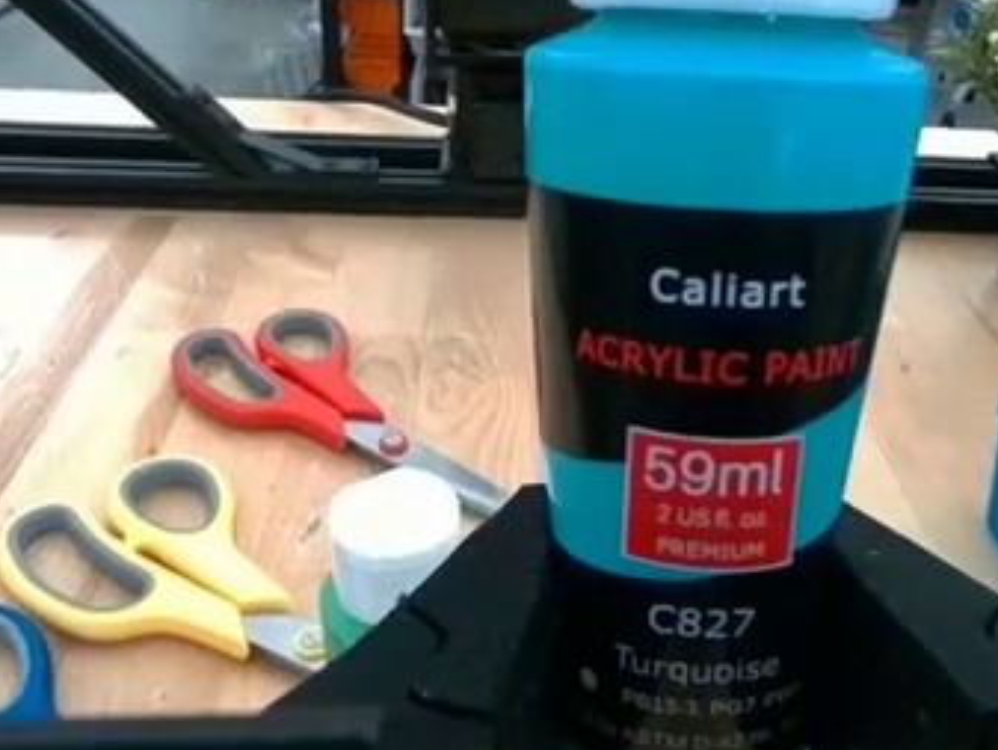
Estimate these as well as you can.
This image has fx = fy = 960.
Comparing the yellow scissors at (202, 594) with the red scissors at (309, 401), the object closer to the gripper's fingertips is the yellow scissors.
the location of the turquoise paint bottle at (724, 102) relative to the yellow scissors at (202, 594), in camera left/right, up/down, forward/back: 4.8 in right, 3.5 in up and 8.8 in back
